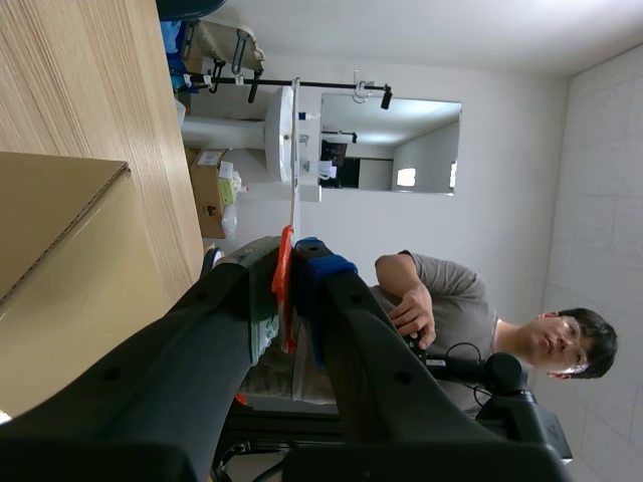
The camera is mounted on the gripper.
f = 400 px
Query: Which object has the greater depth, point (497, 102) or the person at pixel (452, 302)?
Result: Point (497, 102)
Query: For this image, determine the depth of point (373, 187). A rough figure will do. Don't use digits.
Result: Two hundred forty-two centimetres
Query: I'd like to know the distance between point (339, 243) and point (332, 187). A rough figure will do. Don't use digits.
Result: Thirty-four centimetres
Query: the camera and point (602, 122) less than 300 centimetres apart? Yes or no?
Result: Yes
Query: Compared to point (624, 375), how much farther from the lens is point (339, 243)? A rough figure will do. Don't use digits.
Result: Sixty-one centimetres
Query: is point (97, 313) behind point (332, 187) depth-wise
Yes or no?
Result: No
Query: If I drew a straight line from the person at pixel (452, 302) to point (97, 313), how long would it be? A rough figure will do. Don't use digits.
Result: Ninety-seven centimetres
